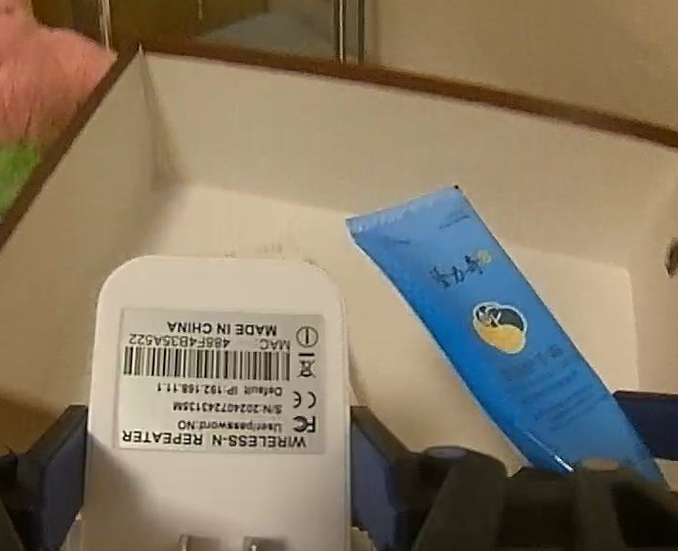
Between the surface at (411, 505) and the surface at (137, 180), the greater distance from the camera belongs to the surface at (137, 180).
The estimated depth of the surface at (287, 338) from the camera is 6 in.
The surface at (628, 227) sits 17 in from the camera.
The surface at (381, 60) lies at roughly 23 in from the camera.
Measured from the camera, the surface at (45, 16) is 19 in away.
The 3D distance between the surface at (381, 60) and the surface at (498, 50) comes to 5 in.
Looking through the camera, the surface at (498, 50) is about 19 in away.
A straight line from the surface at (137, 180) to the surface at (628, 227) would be 12 in long.
